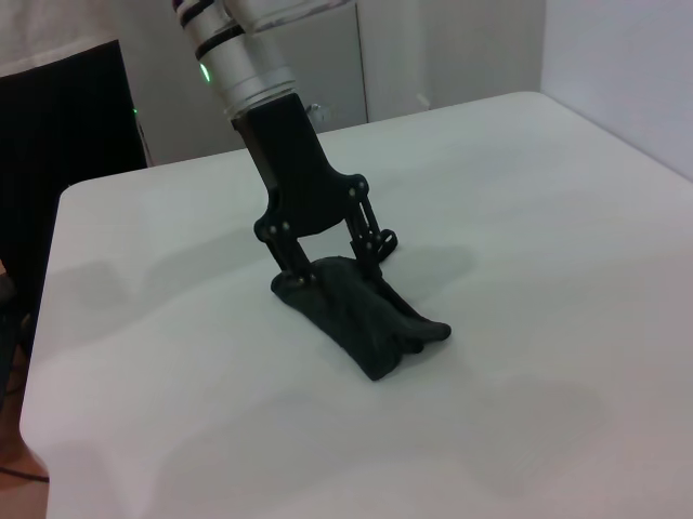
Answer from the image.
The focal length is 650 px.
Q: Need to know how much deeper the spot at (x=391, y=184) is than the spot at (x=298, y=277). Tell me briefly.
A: Around 18.6 cm deeper.
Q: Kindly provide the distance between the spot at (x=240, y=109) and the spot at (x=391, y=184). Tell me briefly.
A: Close to 28.1 cm.
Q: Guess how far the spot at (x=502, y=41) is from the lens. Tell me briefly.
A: It's roughly 107.9 cm from the lens.
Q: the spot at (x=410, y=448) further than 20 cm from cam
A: Yes.
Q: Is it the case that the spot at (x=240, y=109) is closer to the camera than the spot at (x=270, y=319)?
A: Yes.
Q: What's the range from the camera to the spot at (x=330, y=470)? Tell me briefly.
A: Maybe 38.4 cm.
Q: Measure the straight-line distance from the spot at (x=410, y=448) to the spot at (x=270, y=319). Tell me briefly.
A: roughly 16.3 cm
